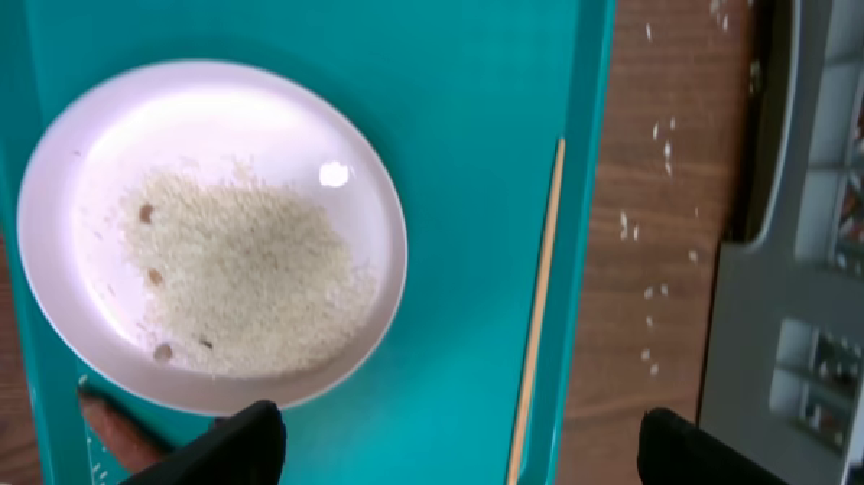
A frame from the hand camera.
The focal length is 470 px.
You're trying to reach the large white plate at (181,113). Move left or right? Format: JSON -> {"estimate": "left"}
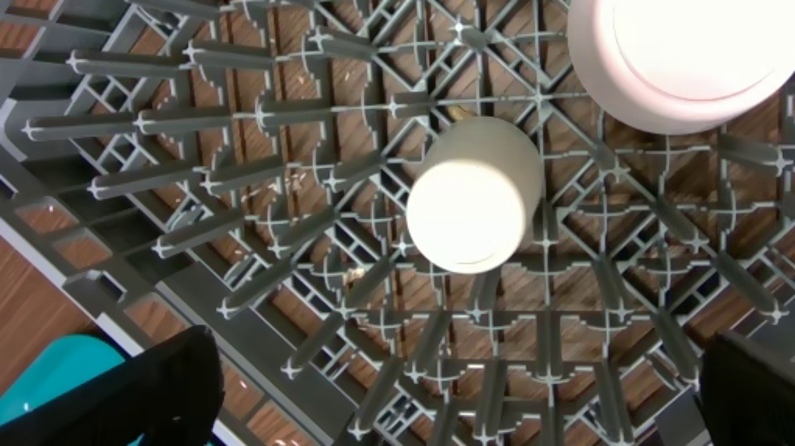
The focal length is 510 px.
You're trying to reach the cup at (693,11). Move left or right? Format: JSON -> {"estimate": "right"}
